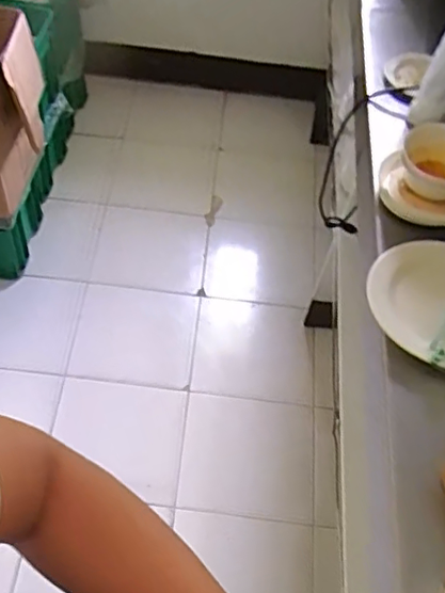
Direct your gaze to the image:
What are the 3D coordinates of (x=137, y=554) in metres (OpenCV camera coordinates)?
(-0.055, 0.165, 0.347)

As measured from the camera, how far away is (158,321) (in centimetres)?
187.0

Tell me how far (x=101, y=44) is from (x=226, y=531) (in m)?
1.85

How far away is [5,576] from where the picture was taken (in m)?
1.22

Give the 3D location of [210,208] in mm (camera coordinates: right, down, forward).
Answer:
(-56, -277, 2239)

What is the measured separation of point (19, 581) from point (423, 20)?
157.5 cm

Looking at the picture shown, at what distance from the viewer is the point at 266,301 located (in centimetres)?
206.0

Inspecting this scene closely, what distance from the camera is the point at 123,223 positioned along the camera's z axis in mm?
2129

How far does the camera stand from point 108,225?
211.8 centimetres

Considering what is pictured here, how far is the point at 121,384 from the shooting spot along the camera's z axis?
1.73 meters

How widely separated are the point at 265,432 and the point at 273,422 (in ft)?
0.12

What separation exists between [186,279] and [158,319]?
0.618 feet

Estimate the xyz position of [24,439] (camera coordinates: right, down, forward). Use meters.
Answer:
(-0.135, 0.097, 0.377)

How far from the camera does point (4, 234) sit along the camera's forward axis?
5.708 feet

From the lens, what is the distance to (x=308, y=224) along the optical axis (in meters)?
2.43

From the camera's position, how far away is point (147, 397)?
1729 millimetres
